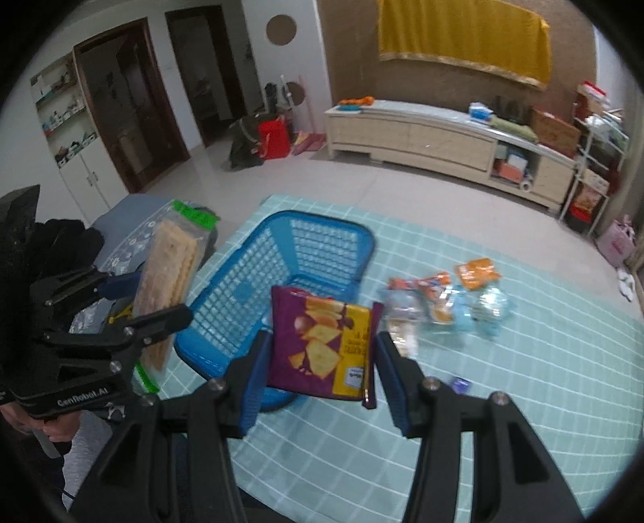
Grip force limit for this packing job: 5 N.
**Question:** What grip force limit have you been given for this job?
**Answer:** The grip force limit is 5 N.

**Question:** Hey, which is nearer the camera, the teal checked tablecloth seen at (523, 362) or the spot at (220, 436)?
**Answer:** The spot at (220, 436)

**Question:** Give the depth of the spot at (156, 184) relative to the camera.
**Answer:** 208.1 centimetres

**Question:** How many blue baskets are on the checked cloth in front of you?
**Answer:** There is one blue basket on the cloth.

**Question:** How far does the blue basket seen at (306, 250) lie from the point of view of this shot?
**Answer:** 40.3 centimetres

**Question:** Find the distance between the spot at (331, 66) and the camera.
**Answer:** 140.4 centimetres

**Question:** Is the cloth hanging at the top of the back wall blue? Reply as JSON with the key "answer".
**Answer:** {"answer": "no"}

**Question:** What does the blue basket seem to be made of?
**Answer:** Molded plastic

